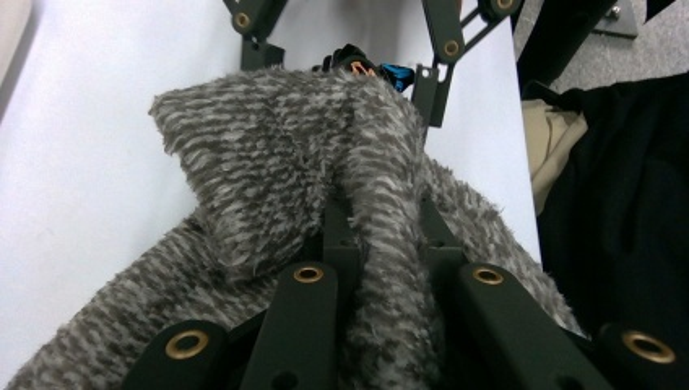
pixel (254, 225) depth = 0.082 meters
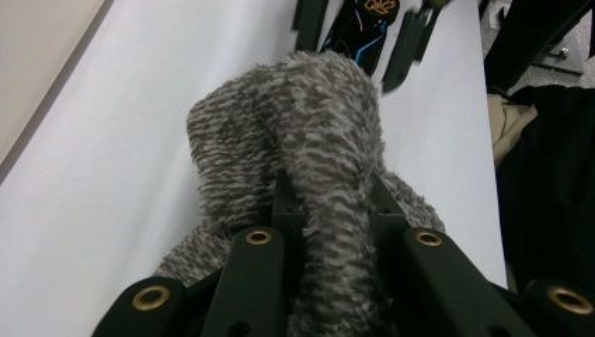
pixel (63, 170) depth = 0.176 meters
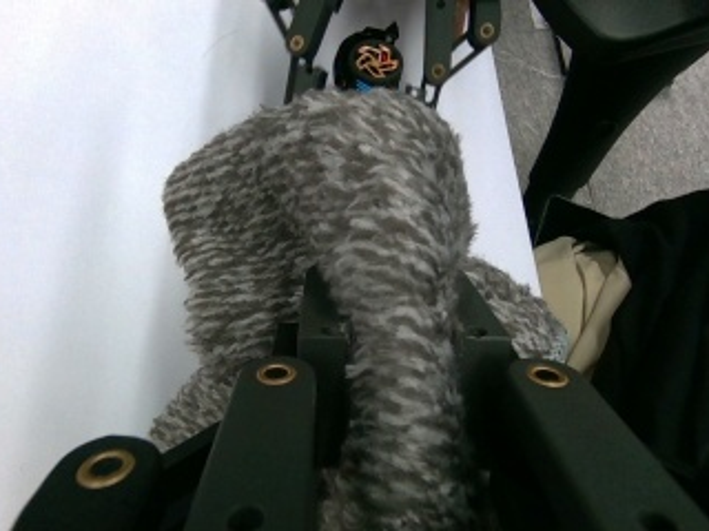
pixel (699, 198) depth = 0.410 meters
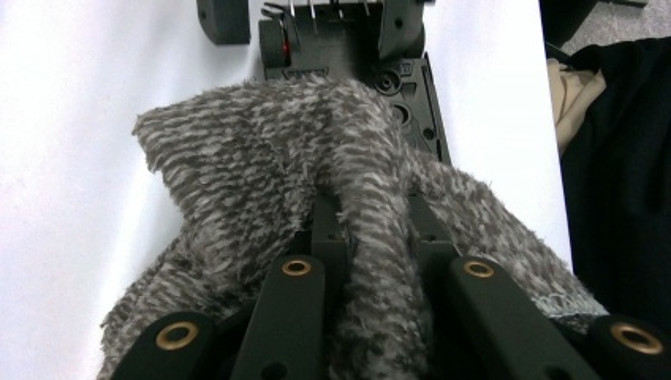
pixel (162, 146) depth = 0.084 meters
